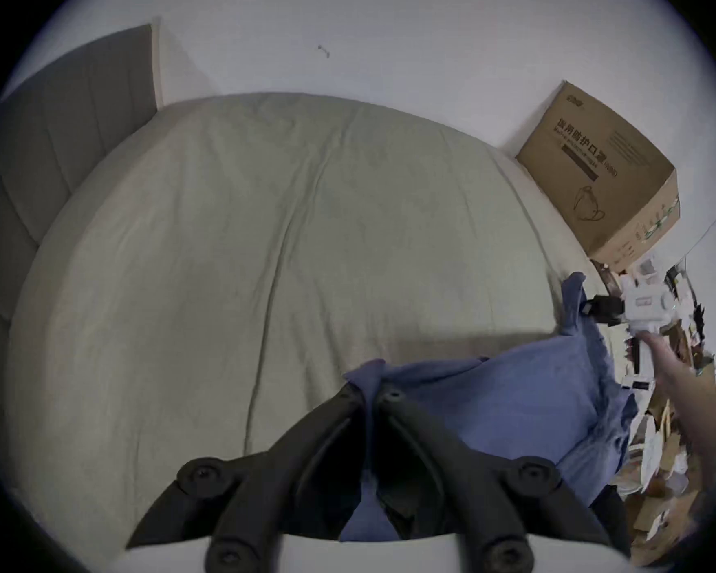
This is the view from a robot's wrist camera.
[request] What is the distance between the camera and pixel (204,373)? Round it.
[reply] Maybe 6 inches.
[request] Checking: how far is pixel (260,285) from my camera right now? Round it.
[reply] I'd say 9 inches.
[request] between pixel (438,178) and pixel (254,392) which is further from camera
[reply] Pixel (438,178).
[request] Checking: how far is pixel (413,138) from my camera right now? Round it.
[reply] The camera is 20 inches from pixel (413,138).
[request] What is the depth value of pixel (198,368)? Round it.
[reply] Pixel (198,368) sits about 6 inches away.
